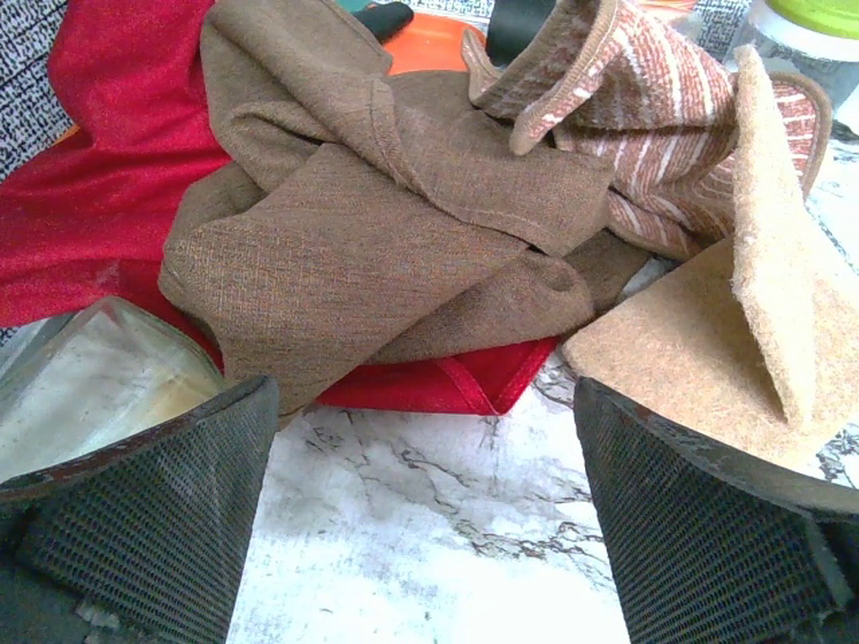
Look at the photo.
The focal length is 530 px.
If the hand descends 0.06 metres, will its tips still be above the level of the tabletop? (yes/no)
Yes.
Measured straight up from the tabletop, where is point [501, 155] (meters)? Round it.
Around 0.06 metres.
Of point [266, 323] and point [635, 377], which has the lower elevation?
Point [635, 377].
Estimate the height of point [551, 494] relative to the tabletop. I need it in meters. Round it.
Around 0.00 metres.
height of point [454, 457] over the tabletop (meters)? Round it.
Around 0.00 metres.
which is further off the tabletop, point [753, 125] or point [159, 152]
Point [753, 125].
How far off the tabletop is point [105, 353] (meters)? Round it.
Around 0.02 metres.
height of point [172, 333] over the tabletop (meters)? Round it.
Around 0.05 metres.
